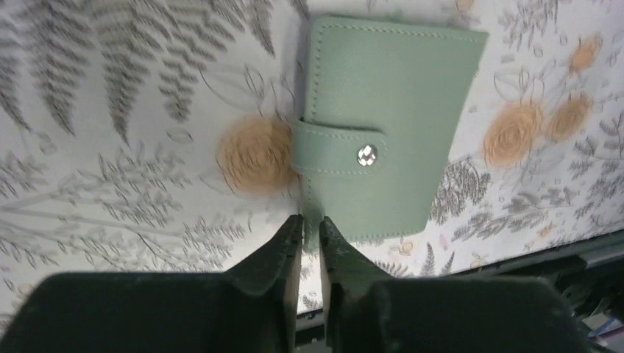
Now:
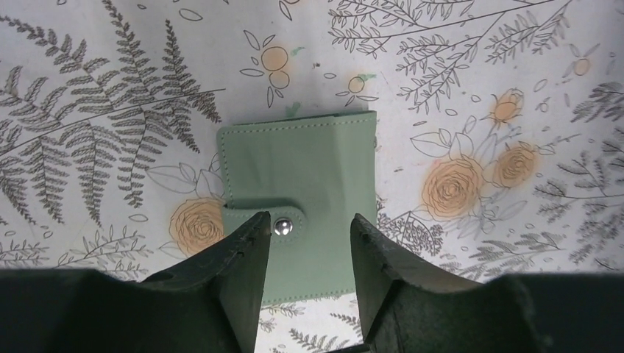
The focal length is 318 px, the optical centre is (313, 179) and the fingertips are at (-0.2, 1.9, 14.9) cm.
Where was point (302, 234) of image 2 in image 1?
[384, 167]
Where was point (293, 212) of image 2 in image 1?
[381, 140]
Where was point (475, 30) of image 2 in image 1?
out of view
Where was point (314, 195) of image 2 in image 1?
[402, 126]
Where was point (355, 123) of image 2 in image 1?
[469, 42]
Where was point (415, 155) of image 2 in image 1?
[492, 96]
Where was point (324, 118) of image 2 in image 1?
[442, 29]
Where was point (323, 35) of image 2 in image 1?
out of view
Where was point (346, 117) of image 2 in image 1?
[464, 33]
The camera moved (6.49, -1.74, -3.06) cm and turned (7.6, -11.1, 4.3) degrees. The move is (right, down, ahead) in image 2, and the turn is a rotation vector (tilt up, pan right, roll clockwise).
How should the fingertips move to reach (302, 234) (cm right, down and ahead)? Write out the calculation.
Match in image 1: (384, 167)
Lens distortion: small
Without the rotation = (384, 167) rotated by (-7.6, 11.1, -4.3) degrees = (453, 202)
Disparity in x = 453 - 302 = 151 px
Pixels from centre = 453 - 313 = 140 px
Depth = (focal length * move right - pixels from centre * move ahead) / disparity = (318 * 6.49 - 140 * (-3.06)) / 151 = (2063.82 - (-428.4)) / 151 = 2492.22 / 151 = 16.5 cm
Right of the camera = (x - centre x) * depth / focal length = (302 - 313) * 16.5 / 318 = -0.6 cm
Down from the camera = (y - centre y) * depth / focal length = (234 - 179) * 16.5 / 318 = 2.9 cm
From the fingertips = (right, down, depth) - fingertips = (-0.6, 2.9, 16.5) - (-0.2, 1.9, 14.9) = (-0.4, 1.0, 1.6) cm
Between the fingers? no
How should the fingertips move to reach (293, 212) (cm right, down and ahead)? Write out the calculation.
Match in image 1: (381, 140)
Lens distortion: small
Without the rotation = (381, 140) rotated by (-7.6, 11.1, -4.3) degrees = (446, 174)
Disparity in x = 446 - 293 = 153 px
Pixels from centre = 446 - 313 = 133 px
Depth = (focal length * move right - pixels from centre * move ahead) / disparity = (318 * 6.49 - 133 * (-3.06)) / 153 = (2063.82 - (-406.98)) / 153 = 2470.8 / 153 = 16.1 cm
Right of the camera = (x - centre x) * depth / focal length = (293 - 313) * 16.1 / 318 = -1.0 cm
Down from the camera = (y - centre y) * depth / focal length = (212 - 179) * 16.1 / 318 = 1.7 cm
From the fingertips = (right, down, depth) - fingertips = (-1.0, 1.7, 16.1) - (-0.2, 1.9, 14.9) = (-0.8, -0.2, 1.2) cm
Between the fingers? maybe
